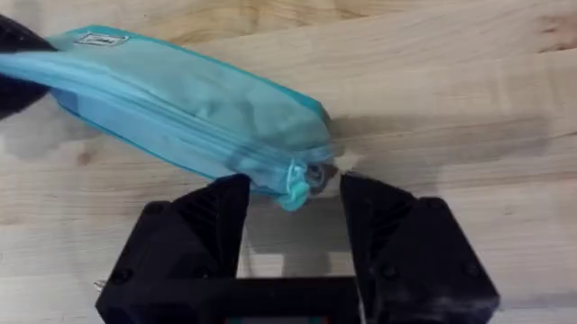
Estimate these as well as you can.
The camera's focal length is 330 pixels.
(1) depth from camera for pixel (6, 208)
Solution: 11.5 inches
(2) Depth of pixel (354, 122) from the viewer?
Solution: 9.9 inches
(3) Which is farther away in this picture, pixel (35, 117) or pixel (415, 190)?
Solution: pixel (35, 117)
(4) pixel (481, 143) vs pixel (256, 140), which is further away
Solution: pixel (481, 143)
